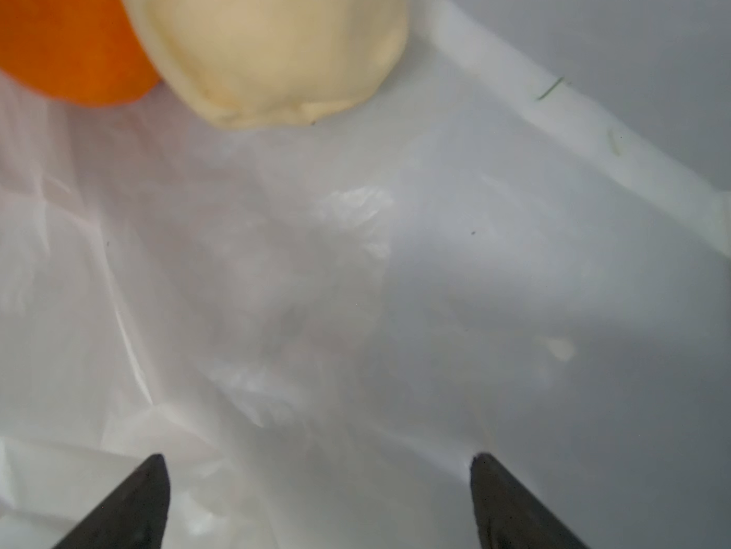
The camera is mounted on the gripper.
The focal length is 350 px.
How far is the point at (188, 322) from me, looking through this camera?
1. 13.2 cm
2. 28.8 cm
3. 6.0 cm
1
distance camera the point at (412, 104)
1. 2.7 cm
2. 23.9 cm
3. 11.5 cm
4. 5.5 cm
3
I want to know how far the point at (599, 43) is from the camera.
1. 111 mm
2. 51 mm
1
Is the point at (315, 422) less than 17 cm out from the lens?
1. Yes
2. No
1
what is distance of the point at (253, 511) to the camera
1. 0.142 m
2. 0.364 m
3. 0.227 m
1
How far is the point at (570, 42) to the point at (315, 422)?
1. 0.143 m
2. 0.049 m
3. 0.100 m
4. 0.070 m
1
